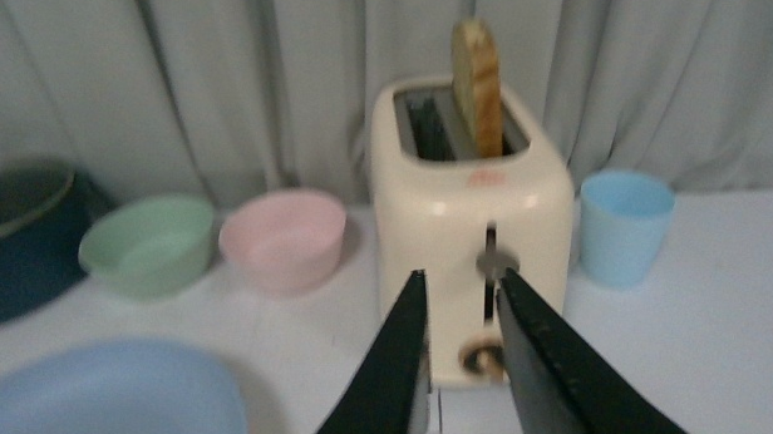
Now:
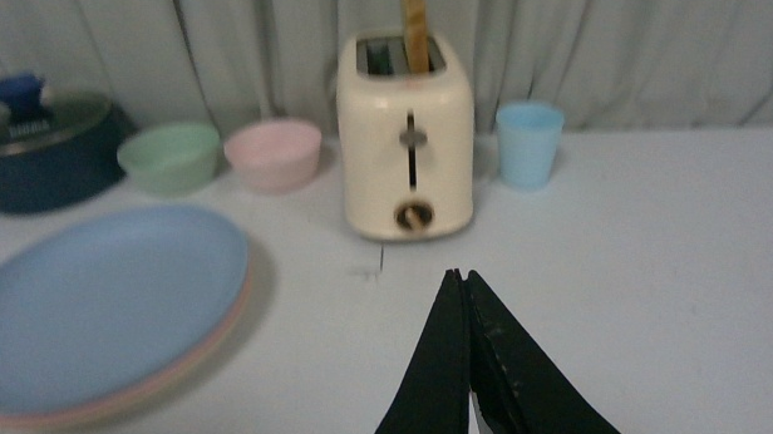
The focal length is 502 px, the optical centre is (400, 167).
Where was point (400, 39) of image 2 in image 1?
[451, 90]
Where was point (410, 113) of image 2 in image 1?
[491, 225]
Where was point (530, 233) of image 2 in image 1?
[643, 366]
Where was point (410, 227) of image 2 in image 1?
[483, 373]
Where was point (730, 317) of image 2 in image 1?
out of view
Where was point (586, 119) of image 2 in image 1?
[678, 181]
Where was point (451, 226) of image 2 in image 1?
hidden
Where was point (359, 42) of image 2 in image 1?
[396, 95]
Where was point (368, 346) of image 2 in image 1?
out of view
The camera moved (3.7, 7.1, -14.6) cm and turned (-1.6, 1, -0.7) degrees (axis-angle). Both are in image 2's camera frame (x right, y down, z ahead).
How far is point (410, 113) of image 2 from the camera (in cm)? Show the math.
Same point in image 1: (491, 225)
Lens distortion: small
Corrected for the turn = (491, 225) rotated by (1.6, -1, 0.7) degrees = (481, 212)
Disparity in y = 212 - 113 = 99 px
Pixels from centre = 212 - 167 = 45 px
Depth = (focal length * move down - pixels from centre * move ahead) / disparity = (502 * 7.1 - 45 * (-14.6)) / 99 = (3564.2 - (-657)) / 99 = 4221.2 / 99 = 42.6 cm
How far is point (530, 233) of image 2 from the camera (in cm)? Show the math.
Same point in image 1: (643, 366)
Lens distortion: small
Corrected for the turn = (643, 366) rotated by (1.6, -1, 0.7) degrees = (627, 351)
Disparity in y = 351 - 233 = 118 px
Pixels from centre = 351 - 167 = 184 px
Depth = (focal length * move down - pixels from centre * move ahead) / disparity = (502 * 7.1 - 184 * (-14.6)) / 118 = (3564.2 - (-2686.4)) / 118 = 6250.6 / 118 = 53.0 cm
